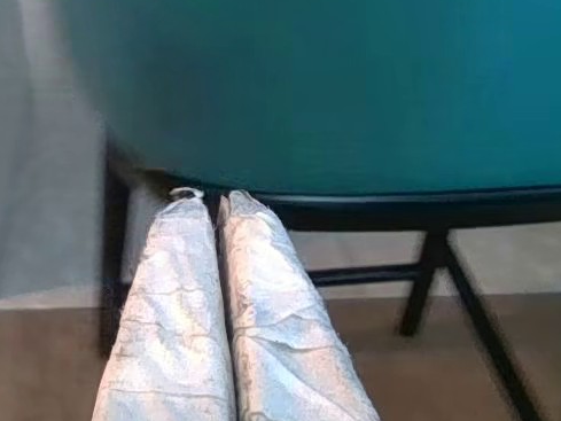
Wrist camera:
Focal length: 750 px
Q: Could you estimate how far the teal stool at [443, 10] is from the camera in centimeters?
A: 25.5 cm
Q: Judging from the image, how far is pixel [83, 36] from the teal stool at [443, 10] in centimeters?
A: 13.7 cm
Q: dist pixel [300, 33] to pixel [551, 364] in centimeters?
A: 87.7 cm
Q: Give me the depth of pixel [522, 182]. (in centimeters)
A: 33.6 cm
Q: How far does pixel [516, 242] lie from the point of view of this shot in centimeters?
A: 120.5 cm
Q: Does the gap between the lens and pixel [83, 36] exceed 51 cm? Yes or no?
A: no
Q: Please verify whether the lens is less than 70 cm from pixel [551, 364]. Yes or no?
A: no
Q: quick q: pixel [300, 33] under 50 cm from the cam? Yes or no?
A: yes
